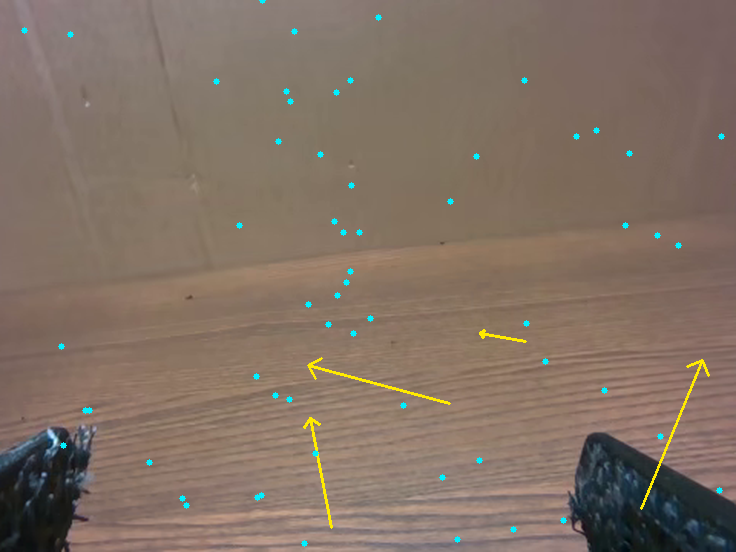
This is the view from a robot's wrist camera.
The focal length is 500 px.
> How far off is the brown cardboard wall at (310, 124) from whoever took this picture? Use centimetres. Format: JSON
{"result_cm": 58}
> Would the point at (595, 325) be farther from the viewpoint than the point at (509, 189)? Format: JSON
{"result": false}
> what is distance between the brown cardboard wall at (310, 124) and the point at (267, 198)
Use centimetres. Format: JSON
{"result_cm": 10}
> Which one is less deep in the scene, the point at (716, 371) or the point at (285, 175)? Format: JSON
{"result": "point at (716, 371)"}
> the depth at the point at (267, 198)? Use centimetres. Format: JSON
{"result_cm": 61}
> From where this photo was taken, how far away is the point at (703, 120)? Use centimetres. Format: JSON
{"result_cm": 60}
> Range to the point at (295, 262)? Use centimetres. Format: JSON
{"result_cm": 63}
